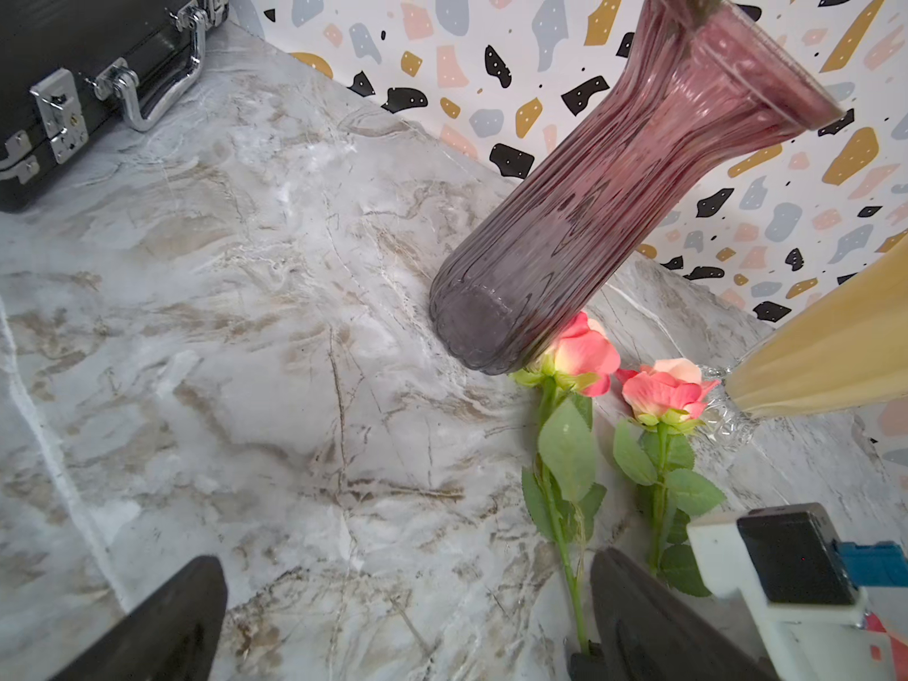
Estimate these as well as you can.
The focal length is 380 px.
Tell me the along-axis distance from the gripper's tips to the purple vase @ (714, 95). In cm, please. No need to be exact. 12 centimetres
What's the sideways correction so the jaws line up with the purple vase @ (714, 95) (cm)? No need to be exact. right 13 centimetres
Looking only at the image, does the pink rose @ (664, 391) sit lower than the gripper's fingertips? no
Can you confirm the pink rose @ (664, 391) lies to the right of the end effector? yes
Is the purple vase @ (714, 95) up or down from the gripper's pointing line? up
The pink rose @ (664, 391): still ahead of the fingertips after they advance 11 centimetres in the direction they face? yes
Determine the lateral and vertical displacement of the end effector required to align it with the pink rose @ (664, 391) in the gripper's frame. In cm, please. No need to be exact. right 22 centimetres / down 8 centimetres
